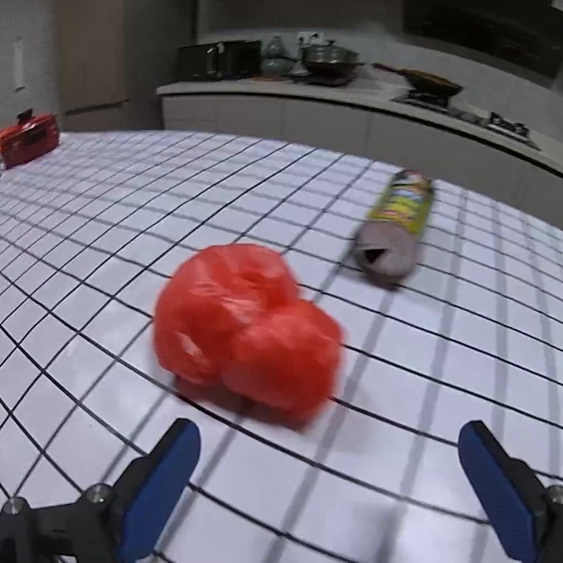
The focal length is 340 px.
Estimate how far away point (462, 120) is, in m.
1.18
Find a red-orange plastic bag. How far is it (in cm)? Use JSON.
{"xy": [231, 321], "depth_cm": 14.7}
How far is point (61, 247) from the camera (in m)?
0.25
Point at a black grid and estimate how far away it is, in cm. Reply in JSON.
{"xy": [512, 321], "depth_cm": 23.4}
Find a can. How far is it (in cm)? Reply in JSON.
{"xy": [385, 251], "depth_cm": 24.5}
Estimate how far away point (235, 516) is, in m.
0.13
